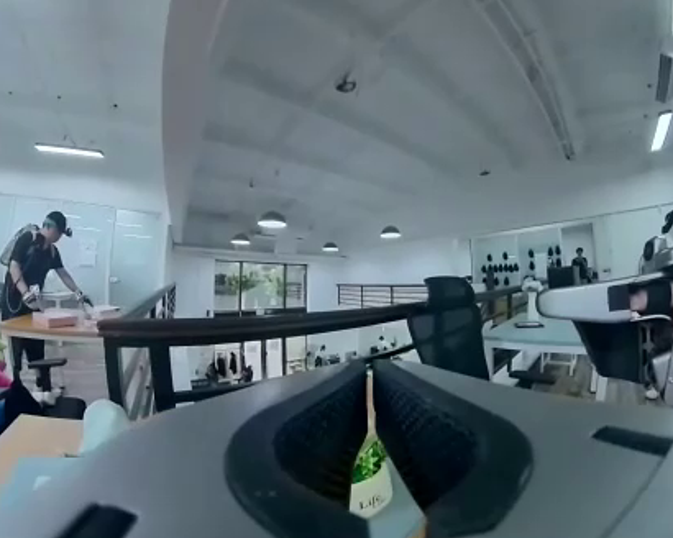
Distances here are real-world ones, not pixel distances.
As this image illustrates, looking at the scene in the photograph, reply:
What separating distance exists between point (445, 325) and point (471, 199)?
5157 mm

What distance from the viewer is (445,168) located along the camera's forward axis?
476.4 cm

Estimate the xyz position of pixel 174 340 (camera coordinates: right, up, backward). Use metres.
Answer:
(-0.481, -0.218, -0.676)

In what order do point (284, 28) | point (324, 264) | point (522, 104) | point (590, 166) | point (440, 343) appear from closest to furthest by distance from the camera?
point (440, 343) < point (284, 28) < point (522, 104) < point (590, 166) < point (324, 264)

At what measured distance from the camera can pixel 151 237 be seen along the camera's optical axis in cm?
402.5

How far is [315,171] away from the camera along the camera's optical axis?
4.939m

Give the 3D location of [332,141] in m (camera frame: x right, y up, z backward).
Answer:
(-0.104, 2.222, -4.003)

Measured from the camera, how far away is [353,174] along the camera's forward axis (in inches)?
202.55

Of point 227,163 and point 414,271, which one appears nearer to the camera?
point 227,163

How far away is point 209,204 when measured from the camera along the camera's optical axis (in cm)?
603.0

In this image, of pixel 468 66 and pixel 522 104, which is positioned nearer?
pixel 468 66

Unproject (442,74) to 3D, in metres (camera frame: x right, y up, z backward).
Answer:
(1.252, 2.364, -2.310)

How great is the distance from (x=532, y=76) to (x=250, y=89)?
3553mm

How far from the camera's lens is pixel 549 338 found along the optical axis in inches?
46.69

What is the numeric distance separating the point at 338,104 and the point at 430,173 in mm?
2914

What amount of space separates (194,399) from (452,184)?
20.472ft

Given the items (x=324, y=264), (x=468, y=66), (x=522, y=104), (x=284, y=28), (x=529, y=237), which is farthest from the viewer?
(x=324, y=264)

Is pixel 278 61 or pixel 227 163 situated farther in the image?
pixel 227 163

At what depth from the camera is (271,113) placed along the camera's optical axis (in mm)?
3229

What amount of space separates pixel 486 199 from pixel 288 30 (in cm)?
512.9

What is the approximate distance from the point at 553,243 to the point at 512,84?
4.889 meters

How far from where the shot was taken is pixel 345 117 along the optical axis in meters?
3.339

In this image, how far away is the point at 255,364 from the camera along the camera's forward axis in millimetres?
7380
